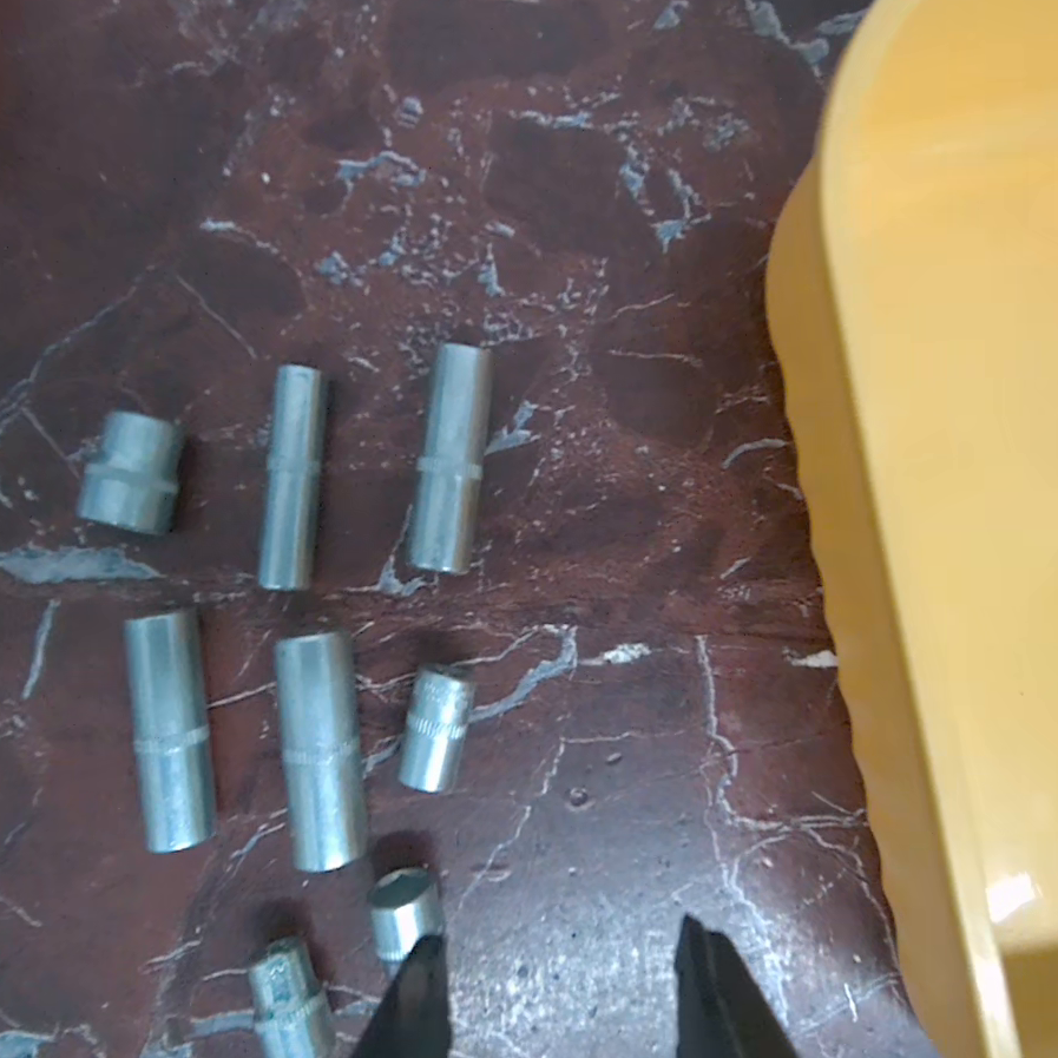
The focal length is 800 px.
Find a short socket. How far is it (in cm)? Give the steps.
Location: (133, 468)
Endpoints: (121, 527), (145, 417)
Span in pixels = √((145 - 121)² + (527 - 417)²) = 113 px
Real span ≈ 2.3 cm
Depth = focal length · real span / span in pixels = 800 · 2.3 / 113 = 16.3 cm
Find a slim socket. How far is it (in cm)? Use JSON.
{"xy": [322, 759], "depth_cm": 17.2}
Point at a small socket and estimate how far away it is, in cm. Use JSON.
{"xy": [440, 709], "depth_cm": 17.7}
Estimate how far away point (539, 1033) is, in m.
0.190
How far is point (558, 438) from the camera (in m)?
0.193
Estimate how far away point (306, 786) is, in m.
0.172
